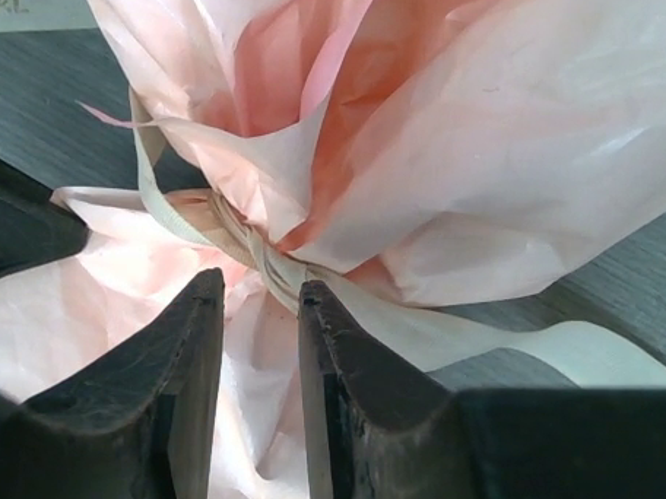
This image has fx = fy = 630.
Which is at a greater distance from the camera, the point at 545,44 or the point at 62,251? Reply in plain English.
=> The point at 62,251.
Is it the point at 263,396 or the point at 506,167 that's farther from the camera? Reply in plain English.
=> The point at 263,396 is more distant.
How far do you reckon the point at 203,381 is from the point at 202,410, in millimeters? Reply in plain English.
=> That's roughly 6 mm.
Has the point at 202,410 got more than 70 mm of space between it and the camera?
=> yes
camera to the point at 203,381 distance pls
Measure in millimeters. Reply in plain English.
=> Looks like 112 mm.
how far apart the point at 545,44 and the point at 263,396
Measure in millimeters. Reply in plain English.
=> Approximately 108 mm.
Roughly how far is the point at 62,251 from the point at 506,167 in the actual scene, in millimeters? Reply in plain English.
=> ~152 mm
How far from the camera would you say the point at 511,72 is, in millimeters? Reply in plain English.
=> Its depth is about 127 mm.
